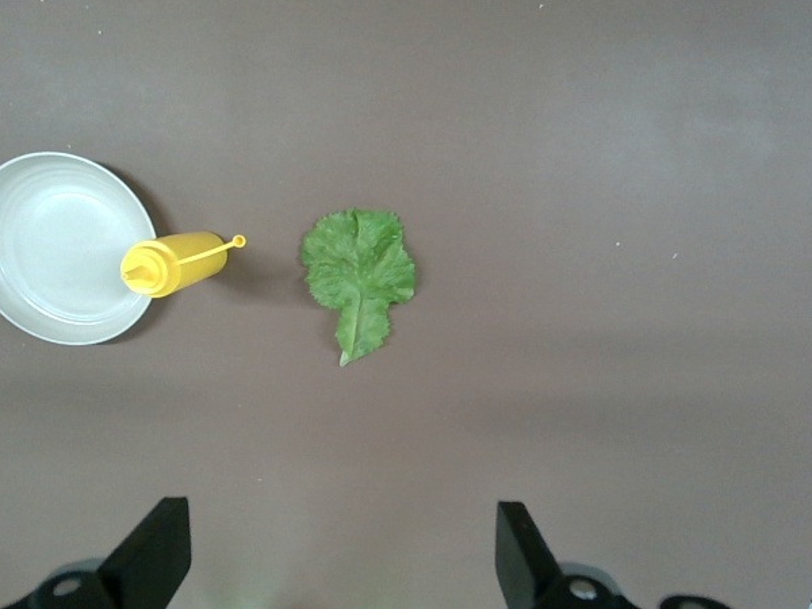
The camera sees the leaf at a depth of 55 cm.
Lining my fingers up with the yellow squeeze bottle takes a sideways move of 16 cm to the left.
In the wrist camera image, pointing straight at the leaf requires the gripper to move up.
